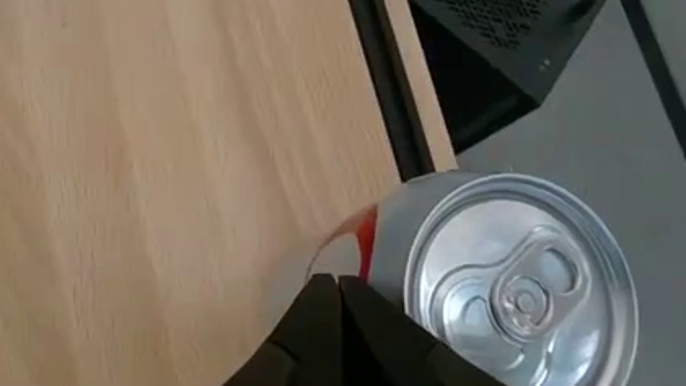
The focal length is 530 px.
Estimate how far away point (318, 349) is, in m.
0.07
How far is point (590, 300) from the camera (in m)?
0.11
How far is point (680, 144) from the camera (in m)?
1.27
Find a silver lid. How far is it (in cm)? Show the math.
Location: (520, 289)
Edge pixels: (428, 218), (635, 351)
Span in the image = sqrt((635 - 428)^2 + (351 - 218)^2) = 246 px
Actual span: about 5.0 cm
Depth = focal length * actual span / span in the image = 530 * 5.0 / 246 = 10.8 cm
